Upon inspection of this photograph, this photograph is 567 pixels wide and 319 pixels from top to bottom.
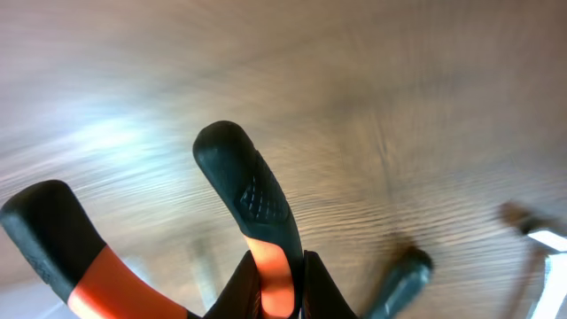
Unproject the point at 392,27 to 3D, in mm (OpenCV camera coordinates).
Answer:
(71, -83, 182)

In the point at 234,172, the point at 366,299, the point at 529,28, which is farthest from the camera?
the point at 366,299

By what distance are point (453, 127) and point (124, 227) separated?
0.850ft

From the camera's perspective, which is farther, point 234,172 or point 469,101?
point 469,101

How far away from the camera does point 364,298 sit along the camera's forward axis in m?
0.216

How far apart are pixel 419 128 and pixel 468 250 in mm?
93

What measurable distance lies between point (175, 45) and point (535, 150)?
0.250m

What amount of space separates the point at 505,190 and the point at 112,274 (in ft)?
0.737

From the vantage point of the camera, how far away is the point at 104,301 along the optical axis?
0.083 meters

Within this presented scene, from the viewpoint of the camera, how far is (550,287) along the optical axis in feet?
0.638

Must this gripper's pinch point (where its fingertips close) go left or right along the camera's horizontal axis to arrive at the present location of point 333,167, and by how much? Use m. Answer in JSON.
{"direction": "right", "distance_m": 0.037}

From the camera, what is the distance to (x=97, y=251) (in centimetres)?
9.0

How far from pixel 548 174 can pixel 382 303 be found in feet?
0.449

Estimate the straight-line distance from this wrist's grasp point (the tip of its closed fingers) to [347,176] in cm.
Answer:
11.9

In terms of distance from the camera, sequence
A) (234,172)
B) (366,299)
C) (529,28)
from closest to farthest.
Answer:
(234,172)
(529,28)
(366,299)

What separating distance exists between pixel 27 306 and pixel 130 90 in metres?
0.232

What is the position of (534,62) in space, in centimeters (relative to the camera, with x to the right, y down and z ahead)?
(15.4, -5.8, 17.3)

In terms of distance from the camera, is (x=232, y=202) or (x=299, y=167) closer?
(x=232, y=202)

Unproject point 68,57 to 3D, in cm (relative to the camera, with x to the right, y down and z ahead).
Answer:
(-16.3, -7.8, 21.8)

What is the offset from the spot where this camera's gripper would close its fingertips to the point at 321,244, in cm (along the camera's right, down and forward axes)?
(3.0, 2.9, 11.9)

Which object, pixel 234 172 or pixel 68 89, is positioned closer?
pixel 234 172

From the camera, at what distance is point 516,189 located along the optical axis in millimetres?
187

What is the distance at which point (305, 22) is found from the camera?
189 millimetres

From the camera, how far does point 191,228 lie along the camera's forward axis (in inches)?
8.95

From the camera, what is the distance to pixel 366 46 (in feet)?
0.610

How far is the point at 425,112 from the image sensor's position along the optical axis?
0.187 meters

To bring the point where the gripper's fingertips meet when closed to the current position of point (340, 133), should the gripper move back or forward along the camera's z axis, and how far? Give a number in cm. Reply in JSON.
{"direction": "forward", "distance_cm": 10.3}
